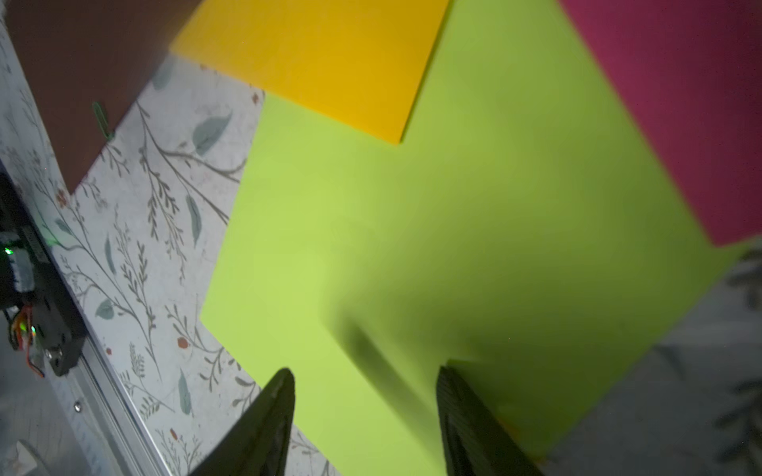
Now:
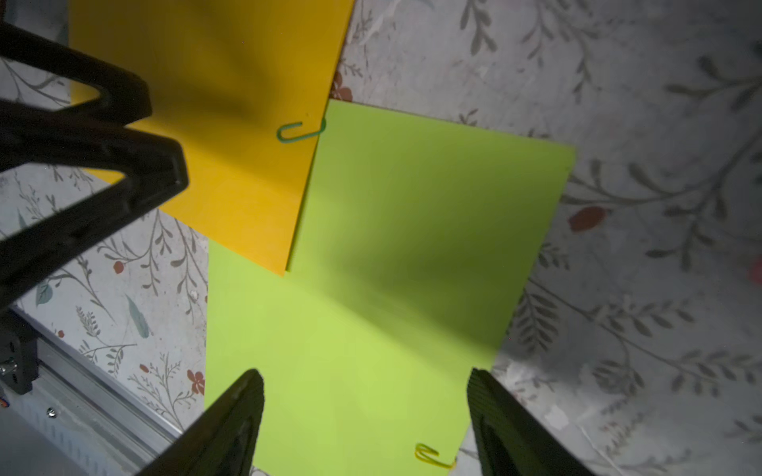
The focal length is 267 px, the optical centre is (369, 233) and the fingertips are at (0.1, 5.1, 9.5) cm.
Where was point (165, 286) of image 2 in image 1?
[221, 390]
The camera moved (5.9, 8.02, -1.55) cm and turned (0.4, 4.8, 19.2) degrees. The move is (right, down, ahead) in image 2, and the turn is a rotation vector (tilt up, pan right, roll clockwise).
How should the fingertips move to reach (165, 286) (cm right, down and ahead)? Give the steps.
In image 1: (221, 390)
Lens distortion: small
Without the rotation = (221, 390) rotated by (-0.4, -4.8, -19.2) degrees = (255, 445)
Disparity in y = 445 - 286 = 159 px
Pixels from centre = 445 - 233 = 212 px
Depth = (focal length * move down - pixels from centre * move ahead) / disparity = (267 * 8.02 - 212 * (-1.55)) / 159 = (2141.34 - (-328.6)) / 159 = 2469.94 / 159 = 15.5 cm
Right of the camera ≈ -11.8 cm
Down from the camera ≈ 2.9 cm
From the fingertips = (right, down, depth) - fingertips = (-11.8, 2.9, 15.5) - (0.1, 5.1, 9.5) = (-11.9, -2.2, 6.0) cm
If I closed now, would that point be between the fingertips? no
